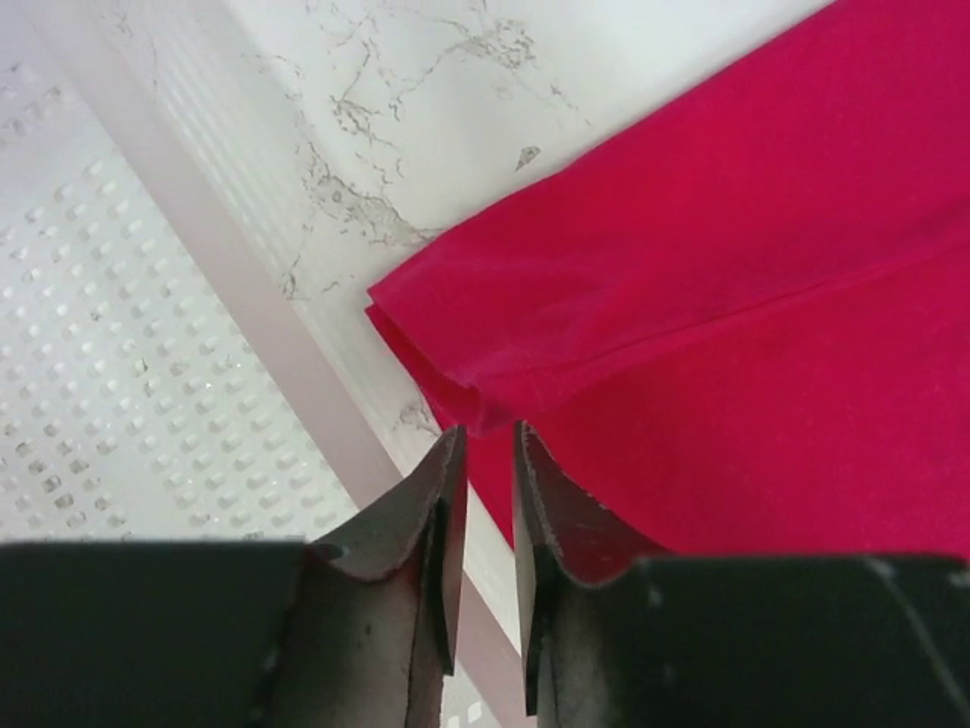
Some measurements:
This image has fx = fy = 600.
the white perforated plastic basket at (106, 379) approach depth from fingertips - 7.5 centimeters.
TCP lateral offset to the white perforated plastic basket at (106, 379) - Left by 16.3 centimeters.
